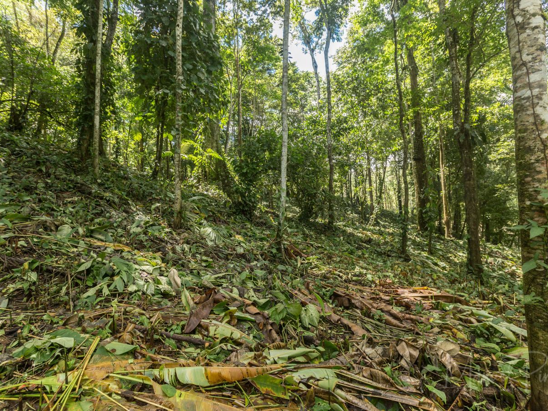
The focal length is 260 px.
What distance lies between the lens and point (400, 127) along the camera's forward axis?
799 cm

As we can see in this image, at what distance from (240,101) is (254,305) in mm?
13645

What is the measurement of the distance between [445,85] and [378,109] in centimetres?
337

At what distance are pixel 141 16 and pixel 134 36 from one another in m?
0.58

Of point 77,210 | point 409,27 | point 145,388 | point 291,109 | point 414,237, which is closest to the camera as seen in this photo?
point 145,388

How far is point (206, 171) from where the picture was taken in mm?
9421

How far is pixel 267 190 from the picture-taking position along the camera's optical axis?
1181cm

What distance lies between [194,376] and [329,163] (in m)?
9.92

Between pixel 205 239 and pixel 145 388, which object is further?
pixel 205 239

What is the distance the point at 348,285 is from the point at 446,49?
23.7ft

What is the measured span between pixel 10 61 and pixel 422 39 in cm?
1165

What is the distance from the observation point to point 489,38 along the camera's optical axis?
21.5 feet

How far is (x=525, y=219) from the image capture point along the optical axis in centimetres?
193

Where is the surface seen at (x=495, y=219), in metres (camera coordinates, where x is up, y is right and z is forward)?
(-0.90, 14.43, 17.19)

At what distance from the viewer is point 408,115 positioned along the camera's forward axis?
31.6 feet

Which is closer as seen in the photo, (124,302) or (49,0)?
(124,302)

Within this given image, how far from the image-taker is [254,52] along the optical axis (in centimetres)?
1448

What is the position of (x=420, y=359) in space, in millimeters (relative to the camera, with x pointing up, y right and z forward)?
(-1371, 1306, 2350)

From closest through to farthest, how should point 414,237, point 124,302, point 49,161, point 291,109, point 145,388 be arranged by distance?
point 145,388, point 124,302, point 49,161, point 414,237, point 291,109

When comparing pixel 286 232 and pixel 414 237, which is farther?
pixel 414 237

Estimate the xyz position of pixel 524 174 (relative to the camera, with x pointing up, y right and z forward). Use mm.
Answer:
(234, 1872, 1971)

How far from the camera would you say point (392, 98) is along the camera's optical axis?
1200cm

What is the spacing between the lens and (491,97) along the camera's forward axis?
14666 millimetres
